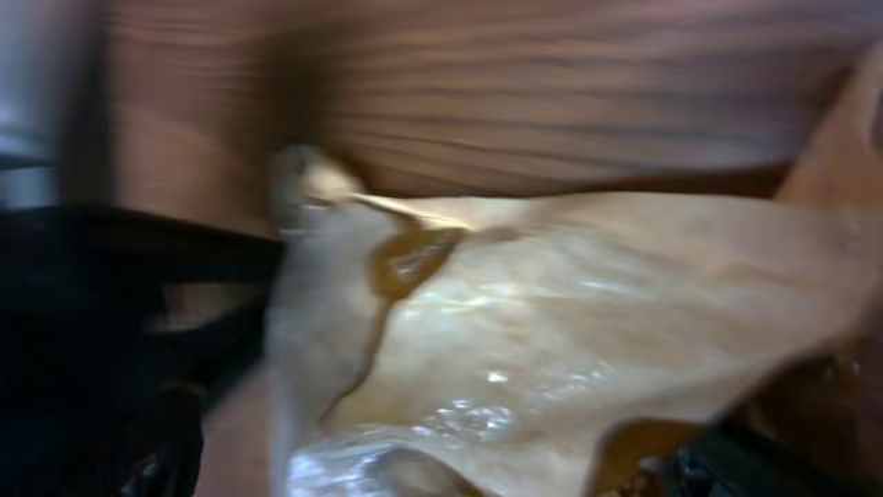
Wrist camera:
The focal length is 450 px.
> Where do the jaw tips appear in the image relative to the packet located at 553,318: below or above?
The jaw tips appear below the packet located at 553,318 in the image.
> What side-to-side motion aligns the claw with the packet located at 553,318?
It's 0.028 m to the right.
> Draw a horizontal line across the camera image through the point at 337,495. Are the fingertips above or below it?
The fingertips appear above the point at 337,495 in the camera image.
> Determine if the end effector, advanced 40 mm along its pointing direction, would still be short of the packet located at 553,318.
no
